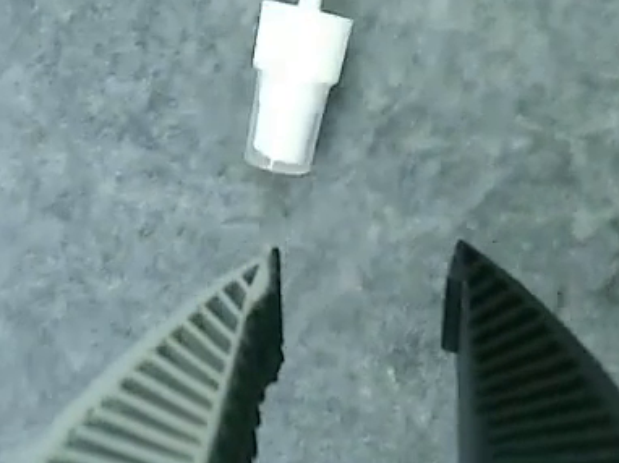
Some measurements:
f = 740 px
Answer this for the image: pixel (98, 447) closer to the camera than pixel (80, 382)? yes
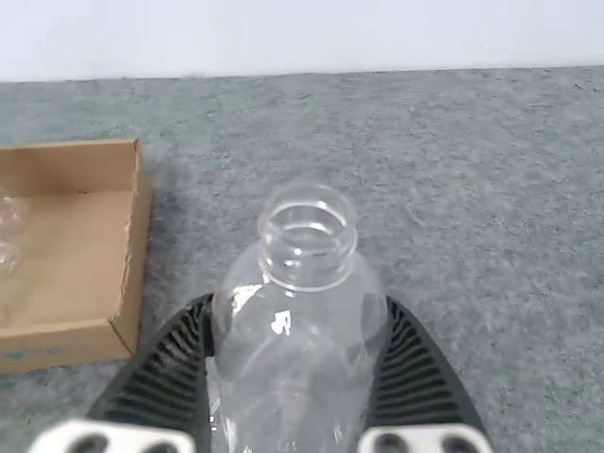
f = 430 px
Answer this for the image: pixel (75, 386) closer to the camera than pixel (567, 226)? yes
